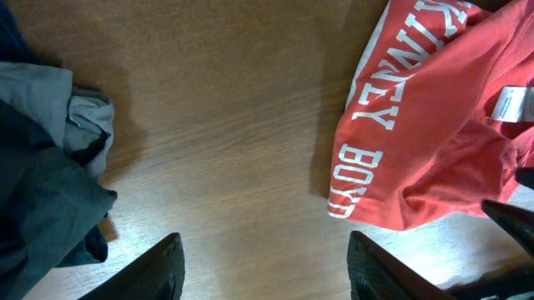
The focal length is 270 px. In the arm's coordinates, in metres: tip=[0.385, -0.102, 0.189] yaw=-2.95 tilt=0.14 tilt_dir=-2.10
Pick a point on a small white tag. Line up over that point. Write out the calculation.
Small white tag: pixel (506, 111)
Where the gripper would land: (249, 117)
Gap right in the picture ≈ 0.247 m
Gap up in the picture ≈ 0.014 m
Picture right, in the arm's axes = (cos(yaw), sin(yaw)) = (cos(-2.95), sin(-2.95)) = (-0.982, -0.190)
Picture up, in the arm's axes = (-sin(yaw), cos(yaw)) = (0.190, -0.982)
Move = gap right × picture right + gap up × picture up = 0.247 × (-0.982, -0.190) + 0.014 × (0.190, -0.982) = (-0.240, -0.061) m
New position = tip + move = (0.385, -0.102) + (-0.240, -0.061) = (0.145, -0.163) m
Length of the move = √((-0.240)² + (-0.061)²) = 0.248 m
Lined up before moving (within 0.02 m)? 0.248 ≥ 0.02, so no
